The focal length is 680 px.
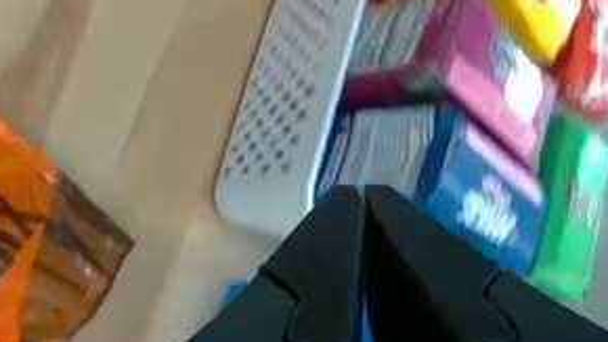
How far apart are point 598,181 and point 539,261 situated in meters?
0.047

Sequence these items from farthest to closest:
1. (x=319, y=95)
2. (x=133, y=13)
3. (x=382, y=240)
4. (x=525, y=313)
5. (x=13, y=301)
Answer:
(x=133, y=13), (x=319, y=95), (x=13, y=301), (x=382, y=240), (x=525, y=313)

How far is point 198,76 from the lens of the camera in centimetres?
32.2

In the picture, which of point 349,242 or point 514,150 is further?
point 514,150

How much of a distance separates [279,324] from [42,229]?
20.8 centimetres

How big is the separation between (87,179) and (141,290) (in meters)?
0.055

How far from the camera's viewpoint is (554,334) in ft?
0.206

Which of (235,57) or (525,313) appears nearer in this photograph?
(525,313)

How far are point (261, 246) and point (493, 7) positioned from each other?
159mm

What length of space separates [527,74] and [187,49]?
0.505ft

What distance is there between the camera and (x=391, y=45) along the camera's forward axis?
25.7 centimetres

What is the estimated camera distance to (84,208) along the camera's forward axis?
0.267m

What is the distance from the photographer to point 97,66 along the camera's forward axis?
29.1cm

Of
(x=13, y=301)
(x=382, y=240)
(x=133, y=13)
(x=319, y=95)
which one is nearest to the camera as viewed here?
(x=382, y=240)

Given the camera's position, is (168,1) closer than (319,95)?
No

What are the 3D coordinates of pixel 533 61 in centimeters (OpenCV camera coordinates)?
(9.6, -4.6, 28.0)

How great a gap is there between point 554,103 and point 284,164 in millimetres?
119

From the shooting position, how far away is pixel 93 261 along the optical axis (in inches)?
10.08

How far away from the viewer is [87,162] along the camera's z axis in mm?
289

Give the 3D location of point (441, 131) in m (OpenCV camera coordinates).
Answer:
(0.047, -0.014, 0.233)

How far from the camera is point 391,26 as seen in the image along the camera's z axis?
261 mm

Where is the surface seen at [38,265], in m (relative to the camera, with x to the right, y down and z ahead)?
(-0.094, 0.033, 0.247)

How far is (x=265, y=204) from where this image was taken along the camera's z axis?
0.915 ft
